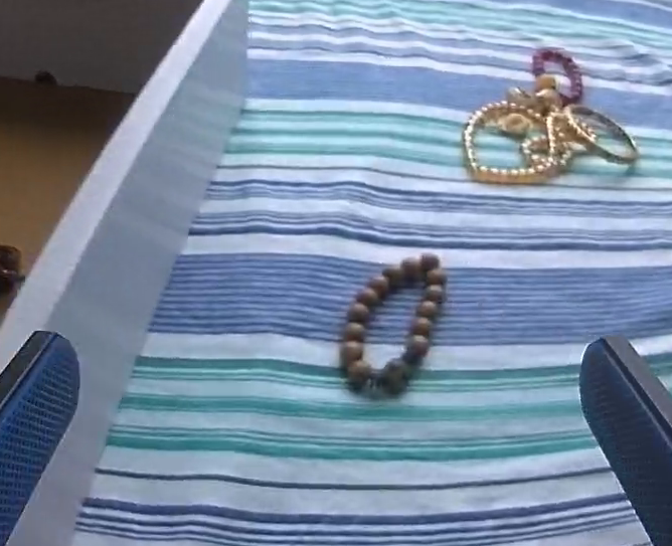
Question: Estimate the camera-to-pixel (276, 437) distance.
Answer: 265 millimetres

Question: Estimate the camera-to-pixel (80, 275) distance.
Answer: 202 millimetres

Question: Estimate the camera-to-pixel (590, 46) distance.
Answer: 520 millimetres

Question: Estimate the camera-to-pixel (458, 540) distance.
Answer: 241 millimetres

